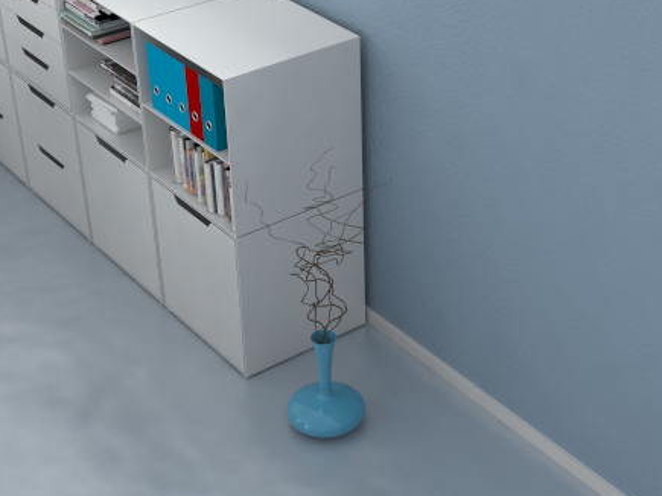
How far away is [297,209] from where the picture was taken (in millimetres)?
4536

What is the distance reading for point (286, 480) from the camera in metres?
4.29

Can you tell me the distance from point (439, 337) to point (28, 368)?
1.46 metres

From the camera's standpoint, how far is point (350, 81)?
14.5 feet

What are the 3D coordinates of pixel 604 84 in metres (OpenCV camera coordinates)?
(0.73, -0.44, 3.57)

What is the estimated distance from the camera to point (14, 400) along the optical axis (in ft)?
15.3

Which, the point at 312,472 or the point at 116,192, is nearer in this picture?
the point at 312,472

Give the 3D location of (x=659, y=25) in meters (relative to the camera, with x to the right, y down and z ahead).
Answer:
(0.82, -0.56, 3.34)

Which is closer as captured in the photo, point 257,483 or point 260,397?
point 257,483

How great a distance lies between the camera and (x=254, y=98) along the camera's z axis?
13.9ft

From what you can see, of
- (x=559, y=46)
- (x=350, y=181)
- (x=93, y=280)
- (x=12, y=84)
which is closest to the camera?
(x=559, y=46)

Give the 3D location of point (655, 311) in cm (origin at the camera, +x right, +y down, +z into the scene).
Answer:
(90, 17, 371)

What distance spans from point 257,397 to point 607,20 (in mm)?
1877

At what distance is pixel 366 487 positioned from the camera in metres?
4.24

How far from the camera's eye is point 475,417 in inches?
178

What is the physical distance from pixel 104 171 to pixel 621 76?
232 centimetres

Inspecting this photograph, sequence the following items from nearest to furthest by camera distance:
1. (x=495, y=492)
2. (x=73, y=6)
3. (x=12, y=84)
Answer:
(x=495, y=492) < (x=73, y=6) < (x=12, y=84)

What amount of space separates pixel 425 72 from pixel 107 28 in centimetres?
127

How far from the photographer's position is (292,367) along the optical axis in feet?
15.7

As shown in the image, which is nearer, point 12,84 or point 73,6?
point 73,6

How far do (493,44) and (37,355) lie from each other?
207 centimetres

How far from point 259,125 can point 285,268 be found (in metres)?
0.57

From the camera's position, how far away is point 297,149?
4.43 meters
